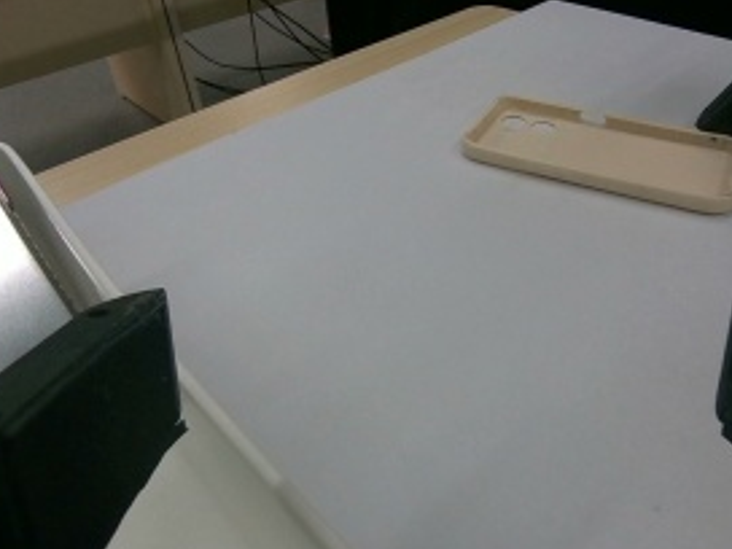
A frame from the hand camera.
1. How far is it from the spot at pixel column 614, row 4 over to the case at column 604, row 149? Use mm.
888
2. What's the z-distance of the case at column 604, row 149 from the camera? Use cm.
37.9
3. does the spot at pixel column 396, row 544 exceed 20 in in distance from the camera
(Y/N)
N.
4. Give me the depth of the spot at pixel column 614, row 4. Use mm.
1084
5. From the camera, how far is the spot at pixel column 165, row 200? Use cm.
37.5
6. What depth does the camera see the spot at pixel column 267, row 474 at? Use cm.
12.0
